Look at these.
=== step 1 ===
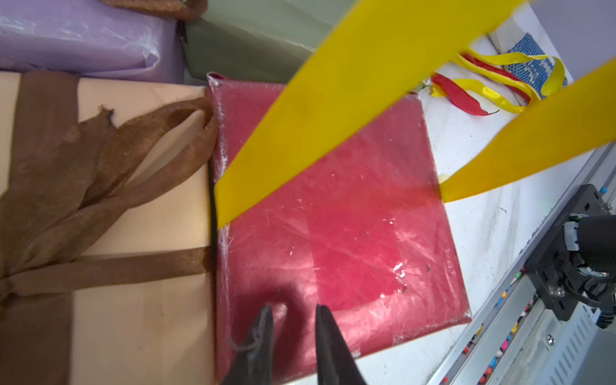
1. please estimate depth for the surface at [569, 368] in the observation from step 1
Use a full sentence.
The depth of the surface at [569, 368] in the observation from step 1 is 277 millimeters.
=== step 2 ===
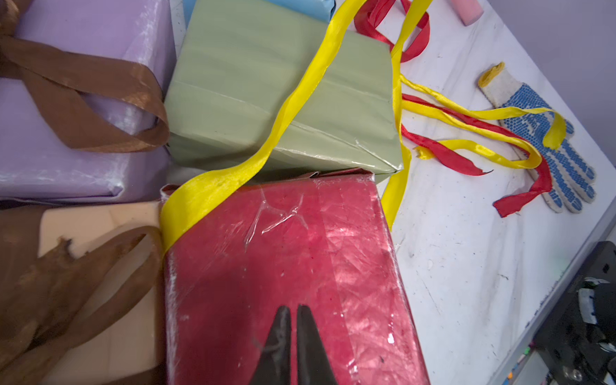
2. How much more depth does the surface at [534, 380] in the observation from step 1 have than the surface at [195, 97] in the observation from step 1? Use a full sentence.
Measured from the camera, the surface at [534, 380] in the observation from step 1 sits behind the surface at [195, 97] in the observation from step 1 by 142 millimeters.
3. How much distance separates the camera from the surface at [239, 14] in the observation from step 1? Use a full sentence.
The depth at the surface at [239, 14] in the observation from step 1 is 135 millimeters.
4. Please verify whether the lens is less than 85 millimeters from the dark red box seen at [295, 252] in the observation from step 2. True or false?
False.
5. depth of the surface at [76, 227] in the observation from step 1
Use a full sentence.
The range from the camera to the surface at [76, 227] in the observation from step 1 is 86 millimeters.
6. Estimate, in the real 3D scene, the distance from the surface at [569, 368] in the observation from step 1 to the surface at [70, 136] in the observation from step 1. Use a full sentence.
From the surface at [569, 368] in the observation from step 1 to the surface at [70, 136] in the observation from step 1 it is 475 millimeters.
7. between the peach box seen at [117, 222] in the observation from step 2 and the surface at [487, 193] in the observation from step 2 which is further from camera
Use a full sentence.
Of the peach box seen at [117, 222] in the observation from step 2 and the surface at [487, 193] in the observation from step 2, the more distant from the viewpoint is the surface at [487, 193] in the observation from step 2.
